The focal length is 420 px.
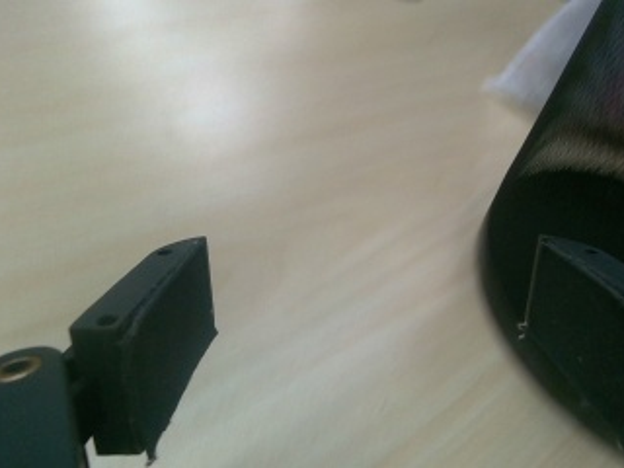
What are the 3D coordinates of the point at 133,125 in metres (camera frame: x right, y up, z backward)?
(-0.109, 0.067, -0.264)

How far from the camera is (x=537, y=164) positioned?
191 millimetres

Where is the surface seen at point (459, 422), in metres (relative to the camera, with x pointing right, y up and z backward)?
(0.063, -0.080, -0.178)

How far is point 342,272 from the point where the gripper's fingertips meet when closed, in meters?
0.10

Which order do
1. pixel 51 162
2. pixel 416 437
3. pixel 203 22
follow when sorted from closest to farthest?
pixel 416 437 → pixel 51 162 → pixel 203 22

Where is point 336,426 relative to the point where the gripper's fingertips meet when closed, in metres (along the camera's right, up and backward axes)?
(-0.004, -0.071, -0.058)

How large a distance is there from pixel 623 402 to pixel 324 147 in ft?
0.75

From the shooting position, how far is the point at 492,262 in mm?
226

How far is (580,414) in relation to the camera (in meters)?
0.18

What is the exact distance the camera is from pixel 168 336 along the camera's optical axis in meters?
0.08

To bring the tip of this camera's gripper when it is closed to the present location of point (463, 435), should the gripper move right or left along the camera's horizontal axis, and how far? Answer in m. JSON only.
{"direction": "right", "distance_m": 0.049}

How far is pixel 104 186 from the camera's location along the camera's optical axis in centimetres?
23.1

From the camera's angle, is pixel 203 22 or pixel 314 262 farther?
pixel 203 22

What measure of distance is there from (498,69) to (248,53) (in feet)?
0.74

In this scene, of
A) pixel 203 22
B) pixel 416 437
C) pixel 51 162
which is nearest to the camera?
pixel 416 437

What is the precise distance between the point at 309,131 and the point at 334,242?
0.307ft

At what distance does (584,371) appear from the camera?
7.7cm

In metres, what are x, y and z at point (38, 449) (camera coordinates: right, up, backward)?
(-0.032, -0.025, -0.050)

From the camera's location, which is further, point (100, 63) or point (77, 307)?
point (100, 63)

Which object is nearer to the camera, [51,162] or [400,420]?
[400,420]

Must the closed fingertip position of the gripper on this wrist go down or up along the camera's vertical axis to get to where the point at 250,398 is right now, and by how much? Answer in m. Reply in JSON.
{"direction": "down", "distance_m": 0.060}

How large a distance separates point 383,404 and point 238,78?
24.4 cm

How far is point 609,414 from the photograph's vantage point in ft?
0.23

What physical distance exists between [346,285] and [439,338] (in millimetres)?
52

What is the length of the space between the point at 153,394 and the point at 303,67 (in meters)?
0.31

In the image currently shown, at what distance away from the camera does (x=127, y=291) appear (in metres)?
0.08

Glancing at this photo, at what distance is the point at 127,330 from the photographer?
6.8 cm
